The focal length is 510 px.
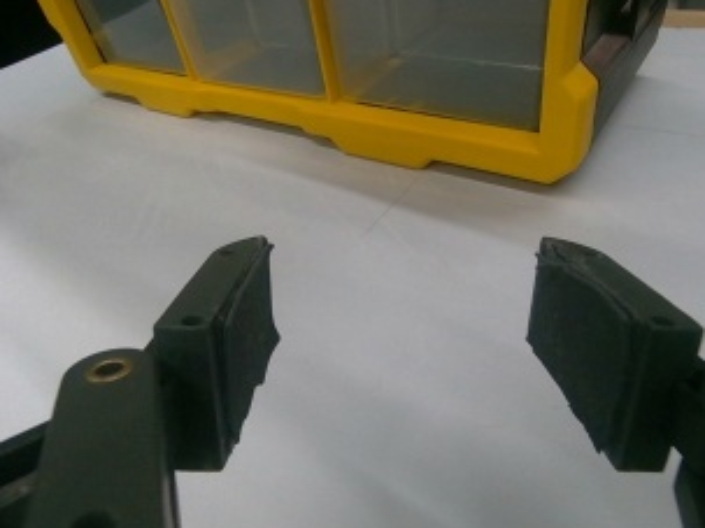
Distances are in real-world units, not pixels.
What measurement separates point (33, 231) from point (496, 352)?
0.255 m

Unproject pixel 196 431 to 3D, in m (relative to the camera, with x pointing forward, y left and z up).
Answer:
(0.075, 0.023, -0.025)

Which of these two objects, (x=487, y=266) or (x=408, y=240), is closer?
(x=487, y=266)

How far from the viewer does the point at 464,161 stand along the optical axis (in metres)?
0.242

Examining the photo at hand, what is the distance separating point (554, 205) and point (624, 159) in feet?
0.164

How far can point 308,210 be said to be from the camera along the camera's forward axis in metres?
0.257

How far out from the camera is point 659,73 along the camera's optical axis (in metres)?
0.300

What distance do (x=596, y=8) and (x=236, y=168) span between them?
7.90 inches

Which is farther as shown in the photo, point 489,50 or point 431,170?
point 431,170

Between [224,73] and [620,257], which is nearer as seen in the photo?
[620,257]

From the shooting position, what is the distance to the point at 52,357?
0.209 meters

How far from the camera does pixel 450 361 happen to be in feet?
0.580

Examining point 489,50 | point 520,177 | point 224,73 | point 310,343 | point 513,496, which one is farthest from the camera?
point 224,73

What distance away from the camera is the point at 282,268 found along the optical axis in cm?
22.7

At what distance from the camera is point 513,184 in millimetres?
242

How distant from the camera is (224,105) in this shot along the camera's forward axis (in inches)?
13.10

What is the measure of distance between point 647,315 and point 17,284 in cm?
27.1

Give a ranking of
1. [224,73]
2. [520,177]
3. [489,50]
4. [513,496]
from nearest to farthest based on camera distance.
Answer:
1. [513,496]
2. [489,50]
3. [520,177]
4. [224,73]

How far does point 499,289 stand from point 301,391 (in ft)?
0.280

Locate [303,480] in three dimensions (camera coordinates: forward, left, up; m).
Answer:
(0.153, 0.015, -0.066)

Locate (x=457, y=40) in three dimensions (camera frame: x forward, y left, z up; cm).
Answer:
(22.1, -4.6, 9.8)

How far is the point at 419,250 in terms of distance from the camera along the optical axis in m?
0.221

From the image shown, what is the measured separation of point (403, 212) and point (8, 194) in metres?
0.253
